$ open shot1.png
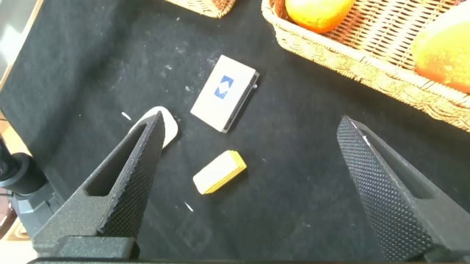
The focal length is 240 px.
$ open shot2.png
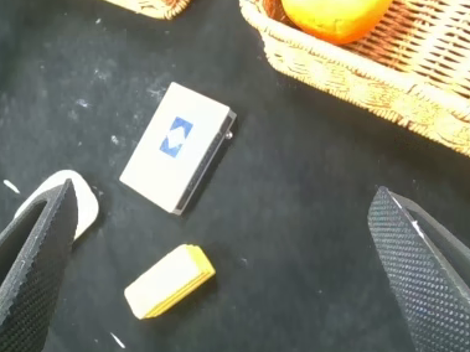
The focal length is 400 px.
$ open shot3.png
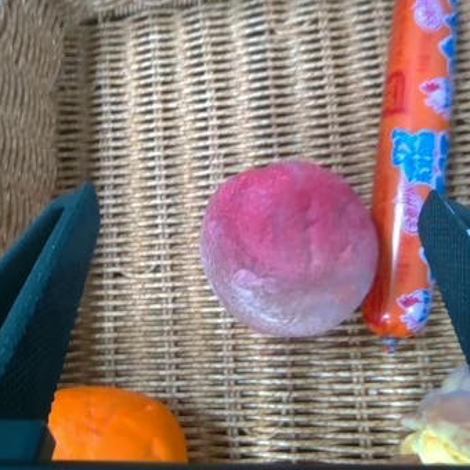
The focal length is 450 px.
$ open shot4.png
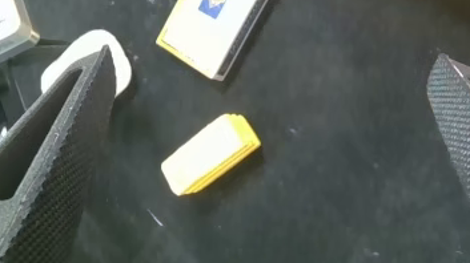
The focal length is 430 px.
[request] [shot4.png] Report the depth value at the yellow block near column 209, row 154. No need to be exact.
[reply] 303 millimeters
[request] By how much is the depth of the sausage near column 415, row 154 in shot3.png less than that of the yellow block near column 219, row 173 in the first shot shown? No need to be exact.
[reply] 122 millimeters
